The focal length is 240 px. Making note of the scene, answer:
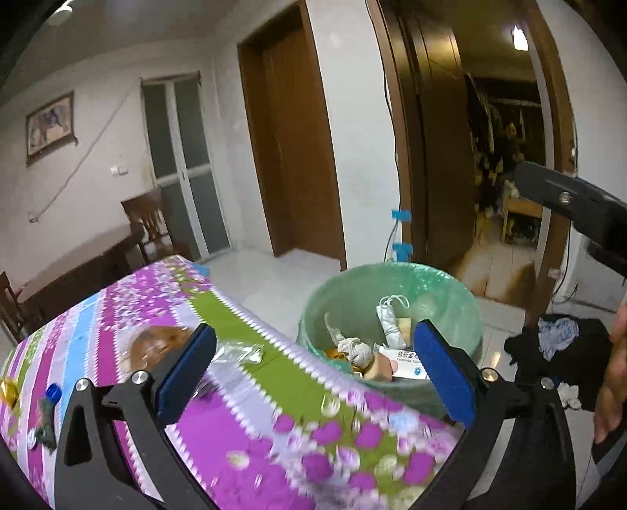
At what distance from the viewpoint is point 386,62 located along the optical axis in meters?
0.88

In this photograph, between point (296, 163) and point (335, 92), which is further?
point (296, 163)

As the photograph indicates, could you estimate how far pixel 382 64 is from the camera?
0.90 metres

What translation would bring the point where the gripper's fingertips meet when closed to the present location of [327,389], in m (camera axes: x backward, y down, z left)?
(-0.059, 0.080, -0.010)

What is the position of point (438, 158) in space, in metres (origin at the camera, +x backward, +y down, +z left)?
(-1.278, -0.633, -0.774)

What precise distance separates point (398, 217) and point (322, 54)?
43.97 inches

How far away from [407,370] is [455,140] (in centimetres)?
169.9

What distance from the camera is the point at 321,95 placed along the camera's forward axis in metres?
1.24

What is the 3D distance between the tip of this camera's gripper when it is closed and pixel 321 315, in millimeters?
232

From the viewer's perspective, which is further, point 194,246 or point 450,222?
point 194,246

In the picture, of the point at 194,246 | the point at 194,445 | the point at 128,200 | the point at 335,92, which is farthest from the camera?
the point at 194,246

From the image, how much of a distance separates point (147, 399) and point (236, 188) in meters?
2.61

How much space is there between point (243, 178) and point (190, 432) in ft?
7.79

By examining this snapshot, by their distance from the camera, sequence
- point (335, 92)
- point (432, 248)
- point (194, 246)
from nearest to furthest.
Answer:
1. point (335, 92)
2. point (432, 248)
3. point (194, 246)

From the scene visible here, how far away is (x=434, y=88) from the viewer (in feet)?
3.62

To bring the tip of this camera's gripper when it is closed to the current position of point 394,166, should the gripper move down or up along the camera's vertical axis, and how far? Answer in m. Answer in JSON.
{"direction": "up", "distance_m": 0.520}

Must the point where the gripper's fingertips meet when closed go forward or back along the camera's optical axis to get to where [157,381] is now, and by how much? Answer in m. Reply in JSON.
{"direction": "back", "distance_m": 0.070}

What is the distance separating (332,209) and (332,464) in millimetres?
1829

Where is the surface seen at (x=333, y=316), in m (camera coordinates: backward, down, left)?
(-0.383, 0.092, -0.030)

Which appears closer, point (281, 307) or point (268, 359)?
point (268, 359)

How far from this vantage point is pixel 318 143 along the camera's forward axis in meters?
1.68

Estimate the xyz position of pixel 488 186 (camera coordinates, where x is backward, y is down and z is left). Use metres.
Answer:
(-2.635, -1.025, -2.433)

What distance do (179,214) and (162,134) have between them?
0.88 metres

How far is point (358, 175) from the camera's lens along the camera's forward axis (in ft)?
4.37

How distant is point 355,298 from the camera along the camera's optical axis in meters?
0.41

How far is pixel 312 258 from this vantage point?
2.19 metres

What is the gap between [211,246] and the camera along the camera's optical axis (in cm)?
254.0
